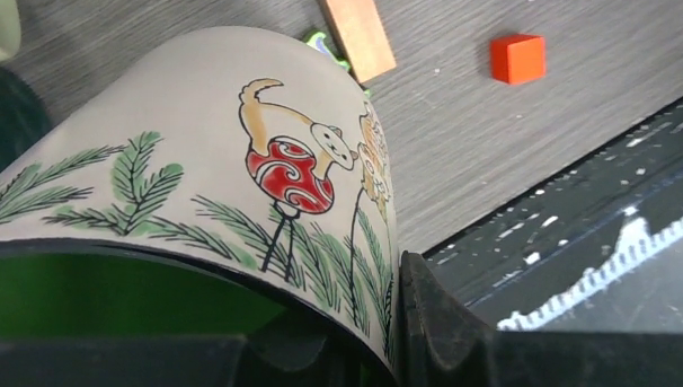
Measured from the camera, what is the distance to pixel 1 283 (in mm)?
118

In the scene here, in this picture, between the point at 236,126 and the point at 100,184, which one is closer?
the point at 100,184

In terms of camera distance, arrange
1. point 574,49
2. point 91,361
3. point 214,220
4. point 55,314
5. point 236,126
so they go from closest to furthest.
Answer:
point 91,361 < point 214,220 < point 236,126 < point 55,314 < point 574,49

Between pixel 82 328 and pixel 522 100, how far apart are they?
0.296 m

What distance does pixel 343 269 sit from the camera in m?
0.091

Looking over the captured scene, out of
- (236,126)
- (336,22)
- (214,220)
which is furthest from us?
(336,22)

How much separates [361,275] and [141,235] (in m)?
0.040

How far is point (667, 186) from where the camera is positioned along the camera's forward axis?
0.389 metres

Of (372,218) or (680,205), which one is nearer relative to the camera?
(372,218)

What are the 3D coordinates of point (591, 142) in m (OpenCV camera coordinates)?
(0.193, -0.039, 0.359)

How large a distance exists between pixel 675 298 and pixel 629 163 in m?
0.175

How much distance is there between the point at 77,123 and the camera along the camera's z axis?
0.350ft

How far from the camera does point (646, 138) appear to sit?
369mm

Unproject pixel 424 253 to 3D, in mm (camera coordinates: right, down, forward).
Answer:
(63, 45, 364)

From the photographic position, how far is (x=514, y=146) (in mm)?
345

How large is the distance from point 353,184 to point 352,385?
4.4 centimetres

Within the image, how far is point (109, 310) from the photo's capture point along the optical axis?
0.464ft

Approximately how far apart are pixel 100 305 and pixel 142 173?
7.1 cm

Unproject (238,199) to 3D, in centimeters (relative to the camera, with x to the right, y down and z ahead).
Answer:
(-1.8, 0.1, 8.7)

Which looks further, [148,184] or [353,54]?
[353,54]

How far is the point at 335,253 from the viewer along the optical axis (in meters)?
0.091

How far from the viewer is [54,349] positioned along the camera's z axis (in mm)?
36
